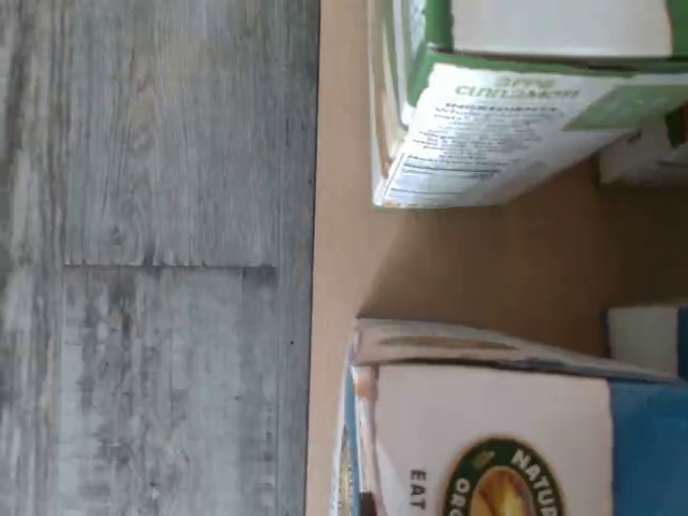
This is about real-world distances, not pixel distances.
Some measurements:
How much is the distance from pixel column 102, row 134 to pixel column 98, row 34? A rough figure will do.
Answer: 64 millimetres.
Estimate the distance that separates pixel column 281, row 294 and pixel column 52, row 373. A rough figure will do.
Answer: 149 millimetres.
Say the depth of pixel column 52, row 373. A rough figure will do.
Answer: 402 millimetres.
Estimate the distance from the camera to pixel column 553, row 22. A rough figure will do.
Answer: 122 millimetres.
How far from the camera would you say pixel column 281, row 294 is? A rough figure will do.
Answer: 402 millimetres.
